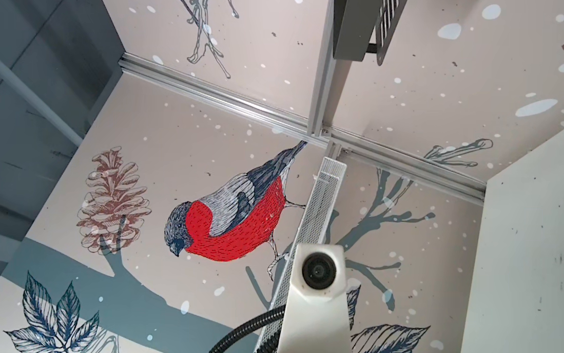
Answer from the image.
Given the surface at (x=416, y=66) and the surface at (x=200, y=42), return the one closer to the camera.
the surface at (x=416, y=66)
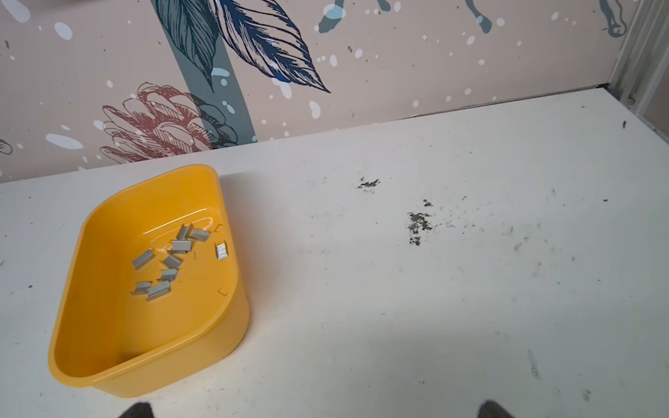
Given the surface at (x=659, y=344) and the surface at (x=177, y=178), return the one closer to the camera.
the surface at (x=659, y=344)
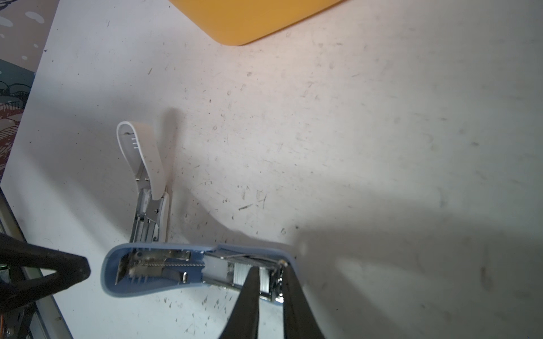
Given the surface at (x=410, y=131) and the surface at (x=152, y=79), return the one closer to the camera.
the surface at (x=410, y=131)
